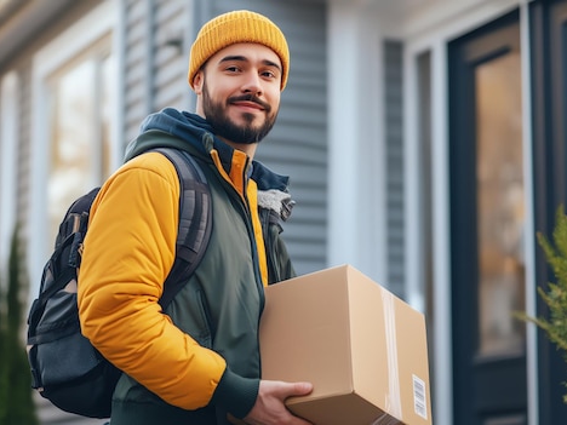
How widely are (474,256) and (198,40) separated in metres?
3.17

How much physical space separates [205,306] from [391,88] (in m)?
3.94

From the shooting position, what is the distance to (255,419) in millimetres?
2943

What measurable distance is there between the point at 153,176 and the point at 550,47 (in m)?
3.02

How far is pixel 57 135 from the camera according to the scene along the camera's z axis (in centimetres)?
975

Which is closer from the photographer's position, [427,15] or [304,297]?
[304,297]

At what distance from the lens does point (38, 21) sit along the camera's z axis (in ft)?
30.7

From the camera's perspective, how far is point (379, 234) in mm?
6593

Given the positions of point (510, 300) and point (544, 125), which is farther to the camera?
point (510, 300)

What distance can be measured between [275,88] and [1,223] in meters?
7.51

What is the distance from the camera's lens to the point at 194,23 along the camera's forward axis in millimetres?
6720

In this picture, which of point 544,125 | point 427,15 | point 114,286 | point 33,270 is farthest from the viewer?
point 33,270

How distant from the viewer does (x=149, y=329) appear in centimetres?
287

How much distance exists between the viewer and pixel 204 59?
3.32 meters

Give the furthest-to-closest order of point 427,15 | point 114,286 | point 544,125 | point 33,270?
point 33,270
point 427,15
point 544,125
point 114,286

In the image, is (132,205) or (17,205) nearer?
(132,205)

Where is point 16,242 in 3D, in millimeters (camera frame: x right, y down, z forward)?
(-1874, 212, 8878)

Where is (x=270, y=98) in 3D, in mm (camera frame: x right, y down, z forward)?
(-33, -293, 3256)

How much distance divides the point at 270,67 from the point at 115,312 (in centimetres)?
81

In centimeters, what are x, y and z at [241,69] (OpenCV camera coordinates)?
(-11, -37, 327)

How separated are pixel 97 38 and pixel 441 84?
301cm

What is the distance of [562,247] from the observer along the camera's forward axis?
3.31 meters

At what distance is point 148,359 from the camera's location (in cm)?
287
